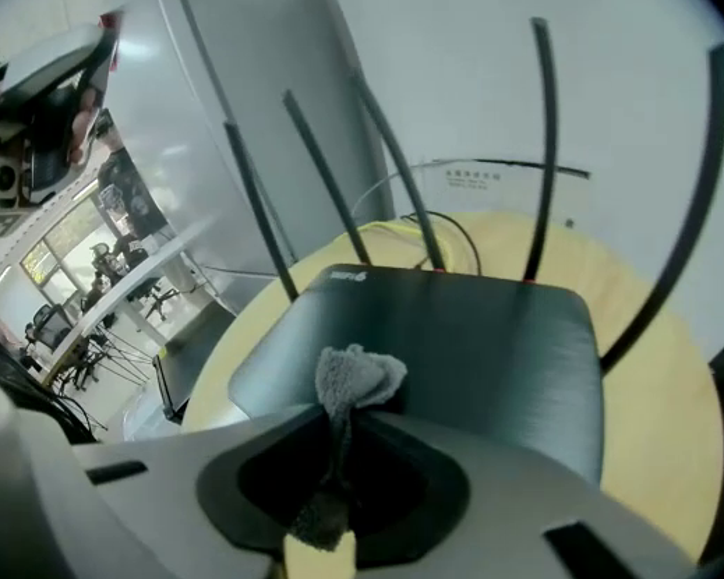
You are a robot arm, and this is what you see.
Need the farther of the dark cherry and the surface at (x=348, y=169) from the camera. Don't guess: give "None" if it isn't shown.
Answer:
None
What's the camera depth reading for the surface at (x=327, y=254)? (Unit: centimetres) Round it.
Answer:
Roughly 37 cm.
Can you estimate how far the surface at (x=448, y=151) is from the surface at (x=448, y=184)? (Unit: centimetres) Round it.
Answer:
Roughly 7 cm.
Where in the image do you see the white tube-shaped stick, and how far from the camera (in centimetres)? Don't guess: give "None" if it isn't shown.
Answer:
None
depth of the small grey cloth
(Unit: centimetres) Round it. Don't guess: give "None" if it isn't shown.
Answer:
Roughly 10 cm.
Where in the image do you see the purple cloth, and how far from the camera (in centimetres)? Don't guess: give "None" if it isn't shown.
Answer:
None
